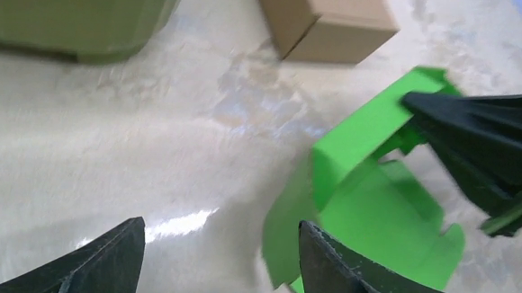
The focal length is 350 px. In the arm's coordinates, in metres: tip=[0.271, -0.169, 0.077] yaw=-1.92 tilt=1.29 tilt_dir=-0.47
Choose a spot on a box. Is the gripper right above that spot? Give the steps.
Box: at (327, 12)
Spot straight below the gripper: (180, 255)
Error right in the picture ≈ 0.086 m
Error up in the picture ≈ 0.177 m
Picture right, in the arm's axes = (cos(yaw), sin(yaw)) = (cos(-1.92), sin(-1.92)) = (-0.342, -0.940)
Picture up, in the arm's axes = (-sin(yaw), cos(yaw)) = (0.940, -0.342)
Move = error right × picture right + error up × picture up = 0.086 × (-0.342, -0.940) + 0.177 × (0.940, -0.342) = (0.137, -0.141) m
Target = tip + move = (0.271, -0.169) + (0.137, -0.141) = (0.408, -0.310) m
Length of the move = √(0.137² + (-0.141)²) = 0.197 m
Lined up (within 0.02 m)? 0.197 ≥ 0.02, so no
